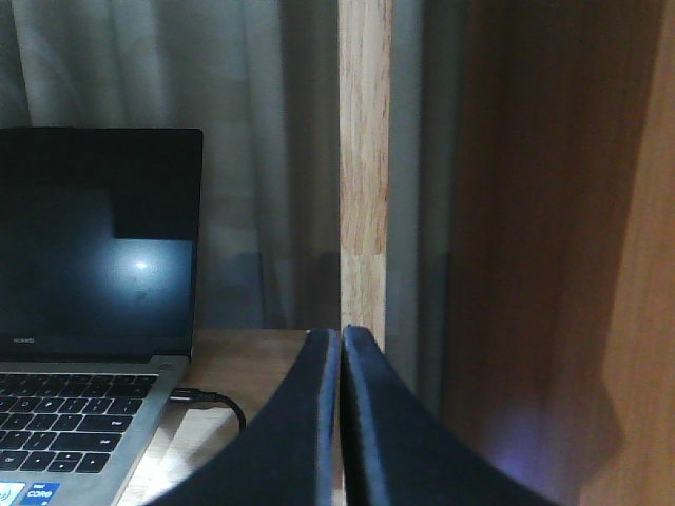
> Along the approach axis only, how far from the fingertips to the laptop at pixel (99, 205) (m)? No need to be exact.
0.37
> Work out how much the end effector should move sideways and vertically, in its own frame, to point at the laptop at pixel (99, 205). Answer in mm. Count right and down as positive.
-218, 80
